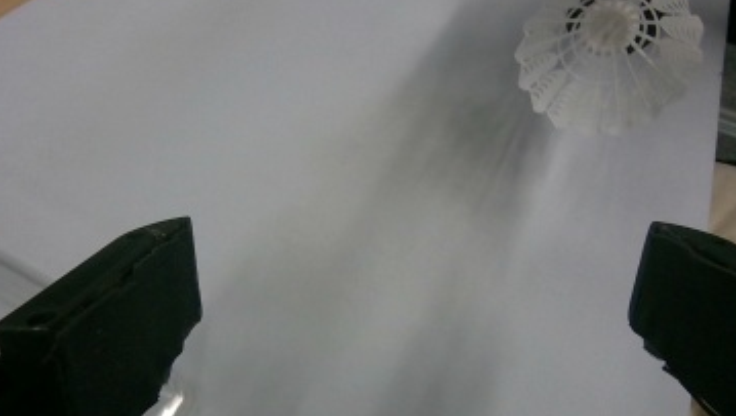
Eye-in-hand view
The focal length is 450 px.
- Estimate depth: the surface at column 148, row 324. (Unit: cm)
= 7.3
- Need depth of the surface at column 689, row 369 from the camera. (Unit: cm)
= 7.4
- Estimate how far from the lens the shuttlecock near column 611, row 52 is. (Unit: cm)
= 18.2
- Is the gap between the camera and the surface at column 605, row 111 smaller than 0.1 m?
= no
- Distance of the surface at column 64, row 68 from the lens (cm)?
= 31.1
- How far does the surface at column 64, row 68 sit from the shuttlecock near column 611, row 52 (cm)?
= 33.8
